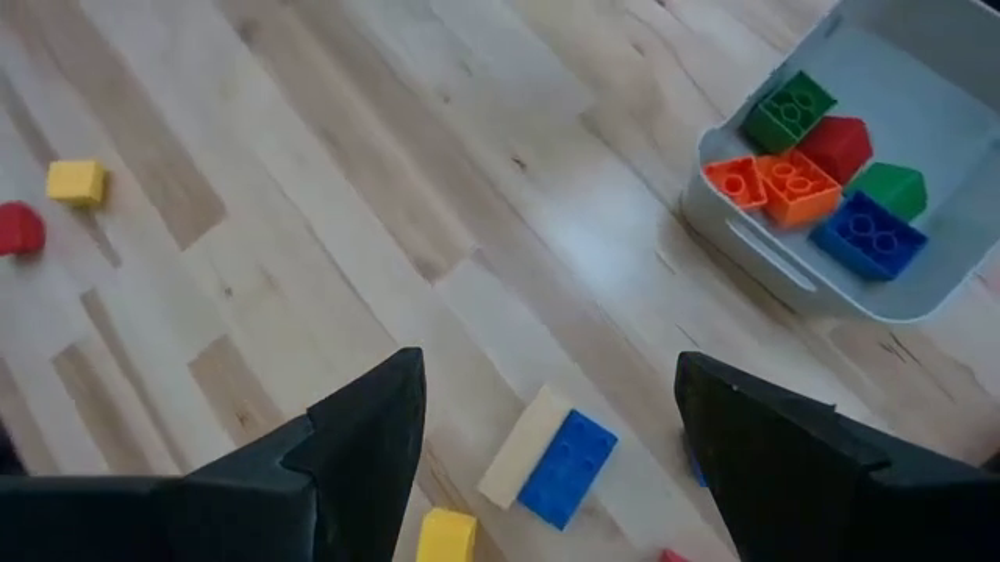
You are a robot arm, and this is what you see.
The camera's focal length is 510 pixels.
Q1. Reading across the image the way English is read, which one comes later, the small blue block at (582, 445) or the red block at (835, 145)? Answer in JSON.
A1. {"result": "the red block"}

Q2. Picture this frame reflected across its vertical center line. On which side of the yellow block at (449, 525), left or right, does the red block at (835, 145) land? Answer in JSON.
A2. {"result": "left"}

